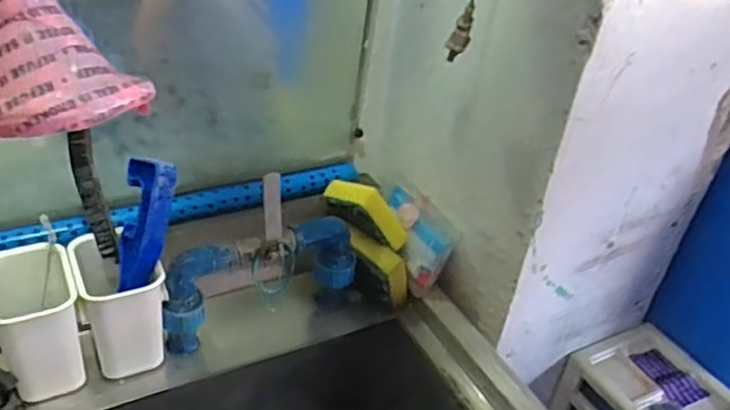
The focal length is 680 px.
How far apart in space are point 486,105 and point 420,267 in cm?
19.5

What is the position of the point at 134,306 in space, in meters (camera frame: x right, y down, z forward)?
(-0.201, 0.089, 0.590)

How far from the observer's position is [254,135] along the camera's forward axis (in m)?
0.737

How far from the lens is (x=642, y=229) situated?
74.0 centimetres

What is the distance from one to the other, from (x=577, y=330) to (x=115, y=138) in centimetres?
54.9

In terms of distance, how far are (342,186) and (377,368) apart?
0.223 meters

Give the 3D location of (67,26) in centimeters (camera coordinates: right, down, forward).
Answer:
(-11.4, -6.9, 26.0)

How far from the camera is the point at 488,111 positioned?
0.648 meters

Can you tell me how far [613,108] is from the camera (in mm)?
588

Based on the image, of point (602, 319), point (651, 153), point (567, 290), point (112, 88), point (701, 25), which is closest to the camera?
point (112, 88)

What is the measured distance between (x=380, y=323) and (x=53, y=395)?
345 millimetres

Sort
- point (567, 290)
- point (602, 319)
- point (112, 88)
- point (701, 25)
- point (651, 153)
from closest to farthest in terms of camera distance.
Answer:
point (112, 88) < point (701, 25) < point (651, 153) < point (567, 290) < point (602, 319)

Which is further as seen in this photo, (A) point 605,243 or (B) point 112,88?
(A) point 605,243

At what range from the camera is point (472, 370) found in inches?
26.90

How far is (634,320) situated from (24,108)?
80.2 centimetres

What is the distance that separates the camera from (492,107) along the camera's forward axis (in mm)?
642

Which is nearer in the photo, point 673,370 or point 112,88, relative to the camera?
point 112,88

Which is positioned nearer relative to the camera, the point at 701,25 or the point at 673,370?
the point at 701,25

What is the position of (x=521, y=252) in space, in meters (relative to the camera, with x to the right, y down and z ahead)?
(0.147, 0.045, 0.649)

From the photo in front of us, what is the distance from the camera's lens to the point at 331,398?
81.1 centimetres

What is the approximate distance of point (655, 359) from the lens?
2.769 ft

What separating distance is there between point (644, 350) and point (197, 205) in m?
0.569

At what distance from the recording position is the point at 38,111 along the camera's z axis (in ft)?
0.813
